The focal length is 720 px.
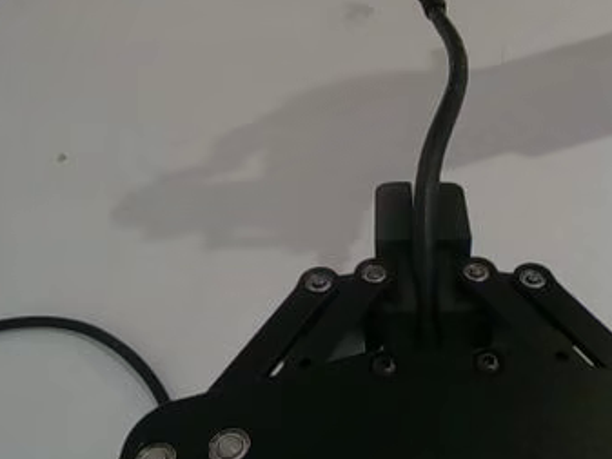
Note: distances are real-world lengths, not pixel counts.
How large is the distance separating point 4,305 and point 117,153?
0.092 metres

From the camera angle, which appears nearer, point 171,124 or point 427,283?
point 427,283

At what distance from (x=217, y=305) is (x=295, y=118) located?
0.110 meters

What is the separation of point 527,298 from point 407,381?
4.0cm

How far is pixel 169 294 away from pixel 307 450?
0.728 feet

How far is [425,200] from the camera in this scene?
0.151 meters

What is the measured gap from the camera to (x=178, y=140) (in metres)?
0.376

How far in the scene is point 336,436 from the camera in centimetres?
10.6

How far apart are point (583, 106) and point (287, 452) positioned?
0.881 ft

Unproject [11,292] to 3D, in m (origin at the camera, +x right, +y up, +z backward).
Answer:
(-0.130, -0.027, -0.340)

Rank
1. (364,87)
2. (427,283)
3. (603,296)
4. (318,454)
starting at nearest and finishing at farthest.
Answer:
(318,454)
(427,283)
(603,296)
(364,87)

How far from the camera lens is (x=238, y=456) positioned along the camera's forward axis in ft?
0.347

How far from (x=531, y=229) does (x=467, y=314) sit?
0.527 feet

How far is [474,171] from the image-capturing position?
314 mm

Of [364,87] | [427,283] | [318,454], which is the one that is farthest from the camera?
[364,87]

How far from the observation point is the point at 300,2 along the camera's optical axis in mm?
430

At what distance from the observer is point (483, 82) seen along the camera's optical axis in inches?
13.58

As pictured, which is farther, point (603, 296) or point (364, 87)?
point (364, 87)

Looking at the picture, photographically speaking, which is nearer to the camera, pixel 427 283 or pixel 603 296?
pixel 427 283

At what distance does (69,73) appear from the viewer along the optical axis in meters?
0.433

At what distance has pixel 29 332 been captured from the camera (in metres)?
0.326

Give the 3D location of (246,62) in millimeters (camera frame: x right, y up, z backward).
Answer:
(-34, 95, -405)

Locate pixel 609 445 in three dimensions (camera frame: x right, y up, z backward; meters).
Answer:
(0.043, -0.031, -0.100)
